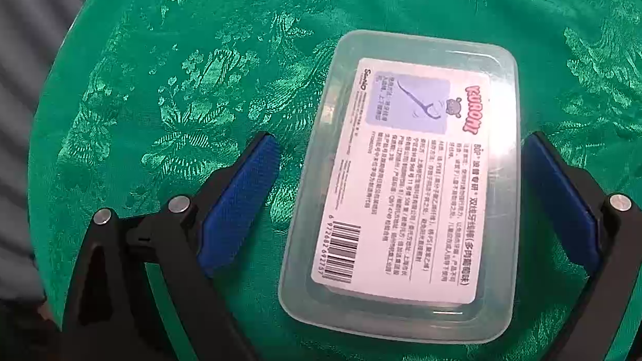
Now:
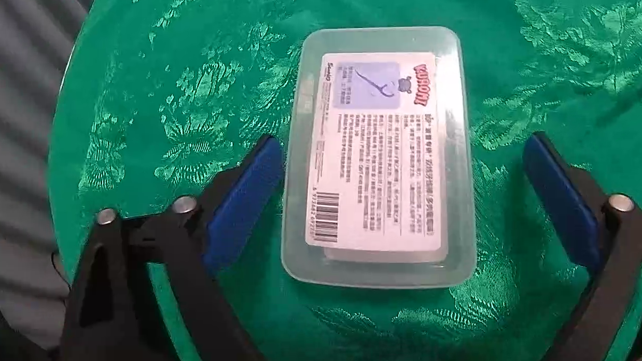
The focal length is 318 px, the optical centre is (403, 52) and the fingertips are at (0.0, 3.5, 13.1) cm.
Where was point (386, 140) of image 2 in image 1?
[425, 169]
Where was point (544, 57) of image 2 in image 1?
[589, 95]
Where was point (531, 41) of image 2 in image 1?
[578, 76]
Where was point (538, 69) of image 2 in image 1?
[582, 107]
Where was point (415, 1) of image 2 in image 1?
[461, 17]
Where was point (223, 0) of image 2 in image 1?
out of view
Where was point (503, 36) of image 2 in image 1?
[549, 67]
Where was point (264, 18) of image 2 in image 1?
[291, 10]
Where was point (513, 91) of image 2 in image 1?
[556, 127]
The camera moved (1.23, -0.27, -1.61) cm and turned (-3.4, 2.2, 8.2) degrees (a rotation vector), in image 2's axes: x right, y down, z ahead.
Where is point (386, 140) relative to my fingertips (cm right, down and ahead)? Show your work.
In image 1: (425, 169)
Lens distortion: small
Corrected for the turn = (425, 169) rotated by (3.4, -2.2, -8.2) degrees = (427, 144)
Parallax in x = 427 - 386 = 41 px
Pixels from centre = 427 - 403 = 24 px
Depth = (focal length * move right - pixels from centre * move ahead) / parallax = (318 * 1.23 - 24 * (-1.61)) / 41 = (391.14 - (-38.64)) / 41 = 429.78 / 41 = 10.5 cm
Right of the camera = (x - centre x) * depth / focal length = (386 - 403) * 10.5 / 318 = -0.6 cm
Down from the camera = (y - centre y) * depth / focal length = (140 - 52) * 10.5 / 318 = 2.9 cm
Offset = (right, down, depth) - fingertips = (-0.6, 2.9, 10.5) - (0.0, 3.5, 13.1) = (-0.6, -0.6, -2.6) cm
If I closed now, would that point be between the fingertips? maybe
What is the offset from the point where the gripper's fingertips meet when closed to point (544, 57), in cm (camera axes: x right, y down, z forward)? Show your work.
In image 1: (589, 95)
Lens distortion: too large to triangulate
Estimated depth: about 14.9 cm
Right of the camera: about 7.1 cm
Down from the camera: about 0.3 cm
Offset = (right, down, depth) - fingertips = (7.1, 0.3, 14.9) - (0.0, 3.5, 13.1) = (7.1, -3.2, 1.8) cm
If I closed now, would that point be between the fingertips? no
